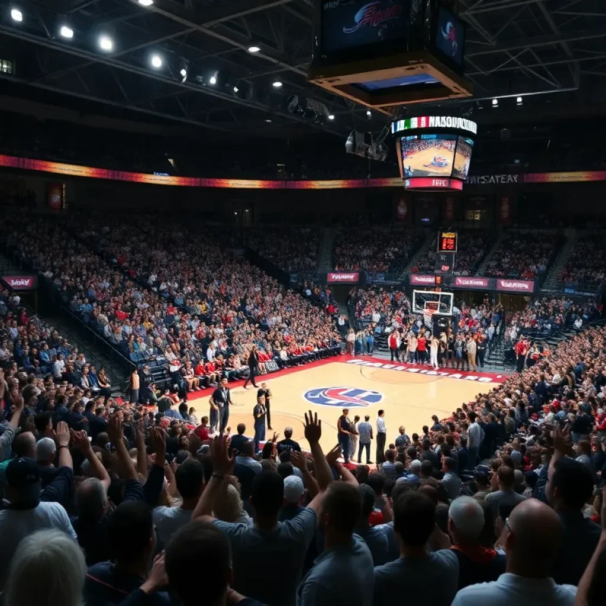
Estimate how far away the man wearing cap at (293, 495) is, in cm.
419.5
